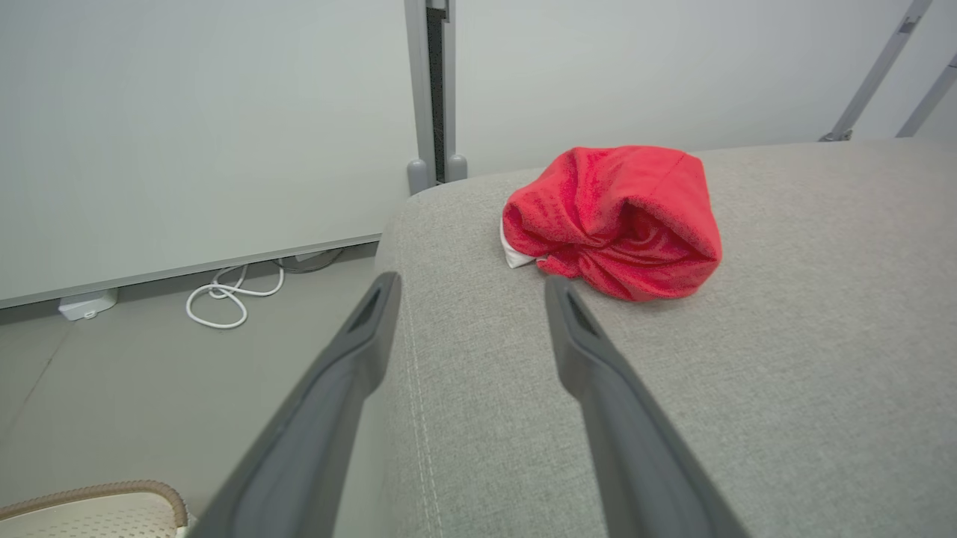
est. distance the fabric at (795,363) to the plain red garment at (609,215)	6.3 inches
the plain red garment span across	5.7 inches
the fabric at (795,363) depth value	9.3 inches
